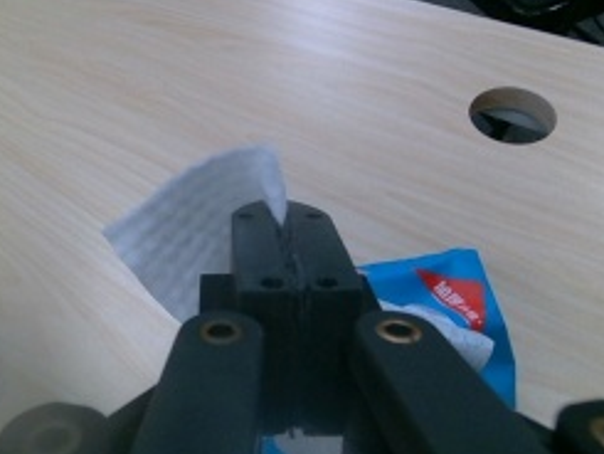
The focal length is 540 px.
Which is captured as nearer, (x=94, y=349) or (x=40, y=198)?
(x=94, y=349)

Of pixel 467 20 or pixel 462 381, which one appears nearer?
pixel 462 381

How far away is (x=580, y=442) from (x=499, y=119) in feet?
1.132

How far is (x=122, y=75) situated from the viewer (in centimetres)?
39.6

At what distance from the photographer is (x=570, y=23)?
807 mm

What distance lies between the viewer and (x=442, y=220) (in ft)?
1.008

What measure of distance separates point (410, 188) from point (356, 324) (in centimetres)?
25.2

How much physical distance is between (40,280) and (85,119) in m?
0.133

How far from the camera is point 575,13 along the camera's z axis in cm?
80.0

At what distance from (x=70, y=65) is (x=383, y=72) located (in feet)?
0.804

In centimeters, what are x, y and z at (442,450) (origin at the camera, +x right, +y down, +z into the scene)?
(1.3, 2.2, 5.5)

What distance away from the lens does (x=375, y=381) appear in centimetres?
6.8

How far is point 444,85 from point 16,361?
312mm

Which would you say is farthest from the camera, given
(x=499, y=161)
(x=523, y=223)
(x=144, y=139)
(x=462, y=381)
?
(x=144, y=139)

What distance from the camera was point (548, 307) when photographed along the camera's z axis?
27.6cm

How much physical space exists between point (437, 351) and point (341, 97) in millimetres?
313

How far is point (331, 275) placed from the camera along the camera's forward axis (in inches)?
3.39

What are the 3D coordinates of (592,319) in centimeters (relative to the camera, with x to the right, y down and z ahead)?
(13.5, 4.3, 27.2)

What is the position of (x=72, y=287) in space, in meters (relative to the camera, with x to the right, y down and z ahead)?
(-0.132, 0.035, 0.295)

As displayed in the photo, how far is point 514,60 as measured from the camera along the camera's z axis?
1.232 ft

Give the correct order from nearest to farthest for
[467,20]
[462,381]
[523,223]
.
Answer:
[462,381] < [523,223] < [467,20]

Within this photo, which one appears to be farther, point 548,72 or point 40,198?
point 548,72

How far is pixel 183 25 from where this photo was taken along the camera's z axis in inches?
16.78
